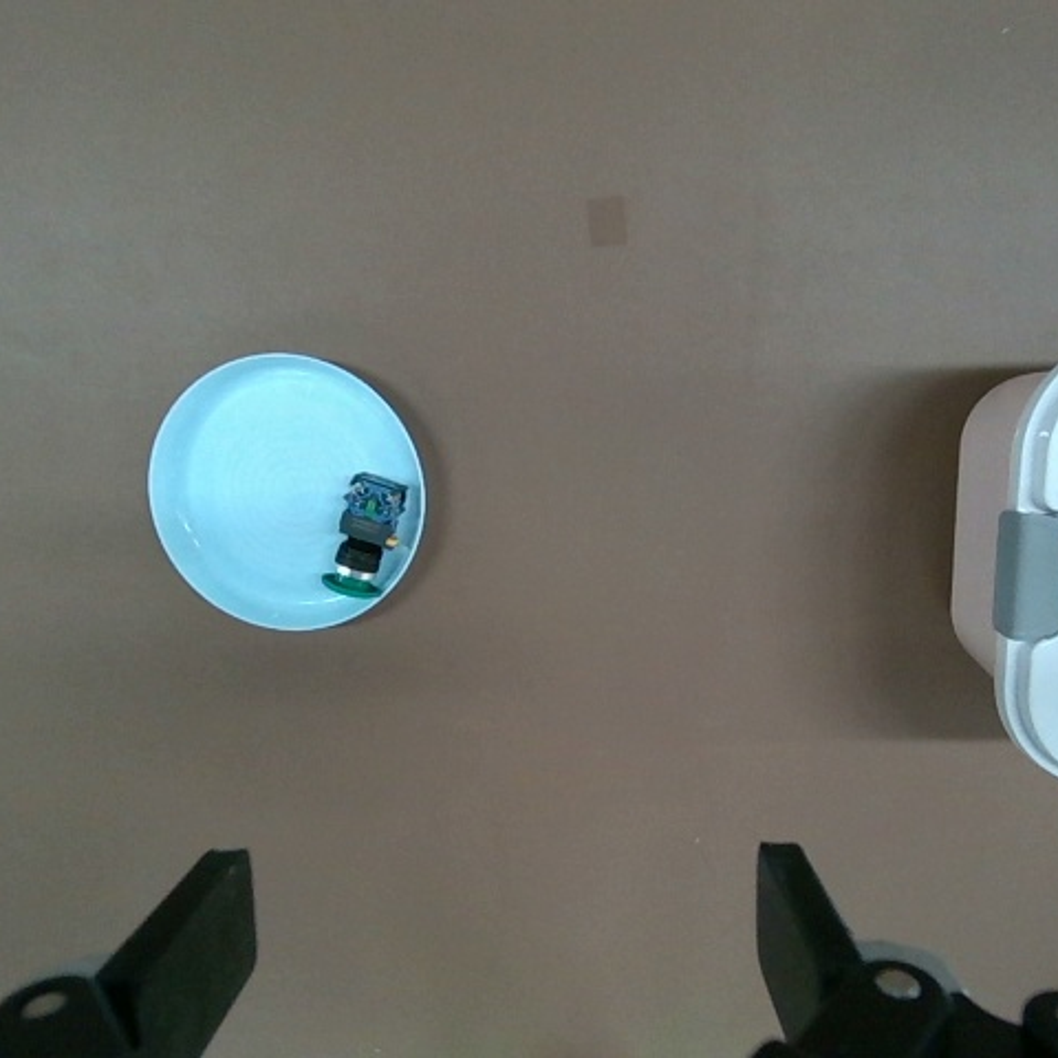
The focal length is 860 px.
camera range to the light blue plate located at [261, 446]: 575 millimetres
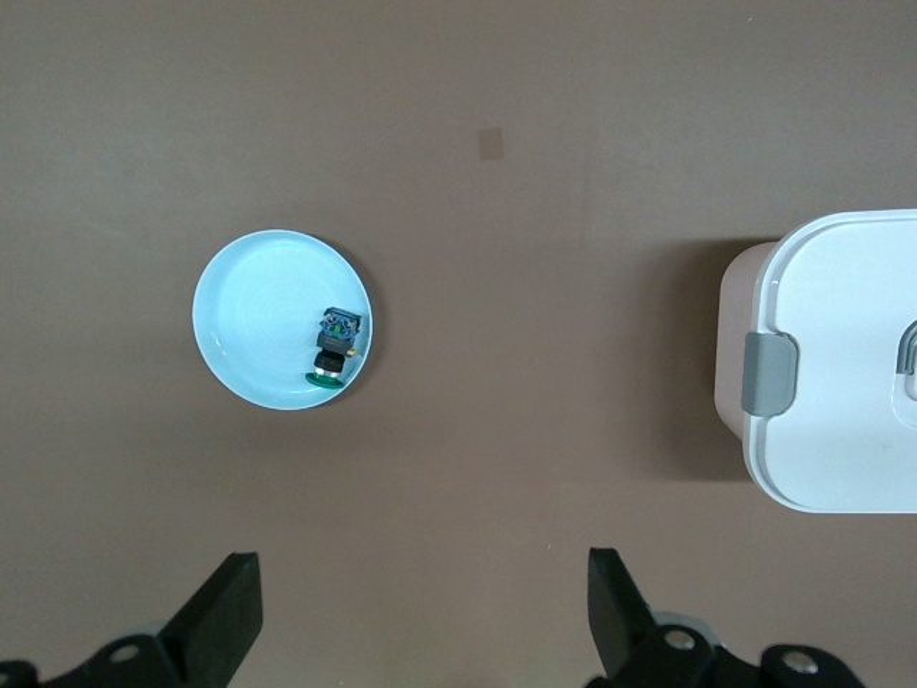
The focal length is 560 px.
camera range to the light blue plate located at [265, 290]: 575 millimetres
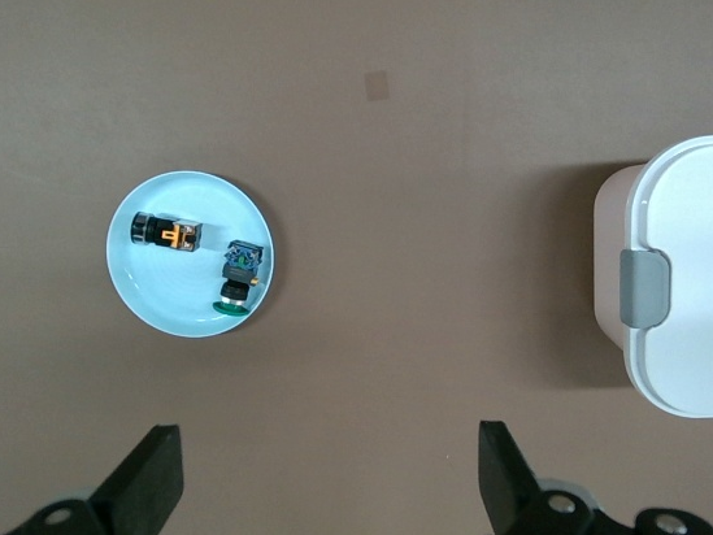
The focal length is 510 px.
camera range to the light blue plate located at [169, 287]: 573 millimetres
